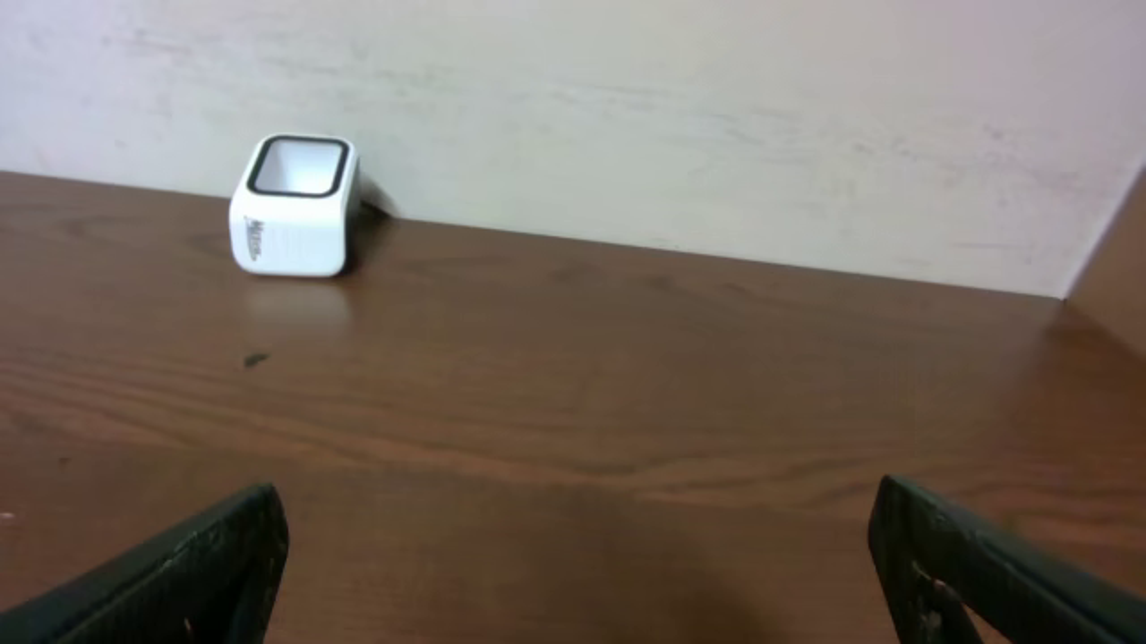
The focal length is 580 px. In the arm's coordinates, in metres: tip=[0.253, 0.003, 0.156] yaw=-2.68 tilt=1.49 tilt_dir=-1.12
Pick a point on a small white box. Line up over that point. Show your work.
Small white box: at (296, 203)
Going straight down, the gripper lands: below the image
Offset right in the image ≈ -0.211 m
Offset up in the image ≈ 0.376 m
Image right, in the arm's axes = (cos(yaw), sin(yaw)) = (cos(-2.68), sin(-2.68)) = (-0.895, -0.445)
Image up, in the arm's axes = (-sin(yaw), cos(yaw)) = (0.445, -0.895)
Move = offset right * image right + offset up * image up = -0.211 * (-0.895, -0.445) + 0.376 * (0.445, -0.895) = (0.356, -0.243) m
New position = tip + move = (0.253, 0.003) + (0.356, -0.243) = (0.609, -0.240) m
Distance to move = sqrt(0.356^2 + (-0.243)^2) = 0.431 m
Lined up to begin with (within 0.02 m)? 0.431 >= 0.02, so no
